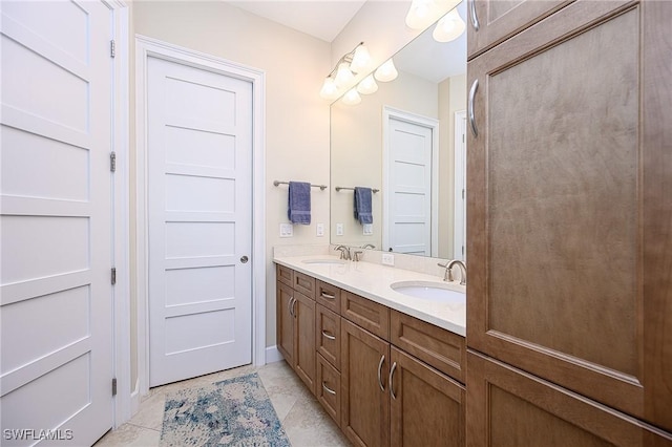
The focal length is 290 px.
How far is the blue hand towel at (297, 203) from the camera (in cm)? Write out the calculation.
Endpoints: (299, 181), (299, 224)
Actual span ≈ 36.3 cm
Span in pixels = 224 - 181 = 43 px
Depth = focal length * actual span / span in pixels = 290 * 36.3 / 43 = 244.8 cm
